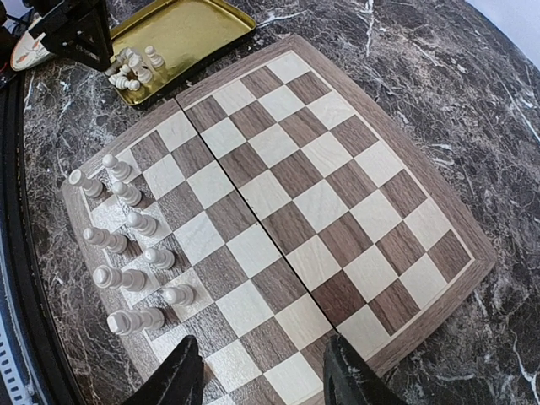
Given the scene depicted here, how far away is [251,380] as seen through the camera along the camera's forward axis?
6.86 inches

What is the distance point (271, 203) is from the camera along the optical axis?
0.692 feet

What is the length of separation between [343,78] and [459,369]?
0.280 m

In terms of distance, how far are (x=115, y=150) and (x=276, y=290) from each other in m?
0.187

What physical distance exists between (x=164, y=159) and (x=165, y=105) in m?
0.058

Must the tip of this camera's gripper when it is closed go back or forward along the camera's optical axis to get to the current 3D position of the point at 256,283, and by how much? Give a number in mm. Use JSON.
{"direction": "forward", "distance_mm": 101}

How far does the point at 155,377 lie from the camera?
6.5 centimetres

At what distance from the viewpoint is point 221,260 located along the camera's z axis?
20.2 centimetres

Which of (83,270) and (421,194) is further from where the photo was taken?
(83,270)

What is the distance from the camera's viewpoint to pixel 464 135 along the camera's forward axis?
0.242 meters

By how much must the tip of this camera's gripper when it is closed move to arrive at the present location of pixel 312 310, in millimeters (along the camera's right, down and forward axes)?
(34, 21, 92)

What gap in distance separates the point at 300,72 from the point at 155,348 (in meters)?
0.262

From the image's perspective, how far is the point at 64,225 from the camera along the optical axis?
25.0 cm

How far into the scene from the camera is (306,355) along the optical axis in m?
0.176

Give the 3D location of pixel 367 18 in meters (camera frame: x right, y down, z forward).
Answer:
(0.134, -0.234, 0.301)

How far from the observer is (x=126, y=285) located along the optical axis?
0.604 feet

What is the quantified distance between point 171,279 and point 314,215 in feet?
0.375

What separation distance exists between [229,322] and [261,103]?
0.582 ft

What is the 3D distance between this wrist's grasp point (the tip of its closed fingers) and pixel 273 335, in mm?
97

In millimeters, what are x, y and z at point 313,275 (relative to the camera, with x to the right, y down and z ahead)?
(35, 50, 193)

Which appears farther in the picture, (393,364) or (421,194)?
(421,194)

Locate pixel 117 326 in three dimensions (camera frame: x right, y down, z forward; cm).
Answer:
(-8.2, 7.0, 14.1)

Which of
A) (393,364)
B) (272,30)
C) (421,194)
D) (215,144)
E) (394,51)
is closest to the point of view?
(393,364)

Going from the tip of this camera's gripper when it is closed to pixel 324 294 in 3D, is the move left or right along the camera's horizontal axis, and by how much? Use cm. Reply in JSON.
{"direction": "right", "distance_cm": 4.2}

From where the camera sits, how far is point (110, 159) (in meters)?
0.207

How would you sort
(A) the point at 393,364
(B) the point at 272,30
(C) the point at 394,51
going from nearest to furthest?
(A) the point at 393,364 → (C) the point at 394,51 → (B) the point at 272,30

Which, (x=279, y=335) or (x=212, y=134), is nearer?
(x=279, y=335)
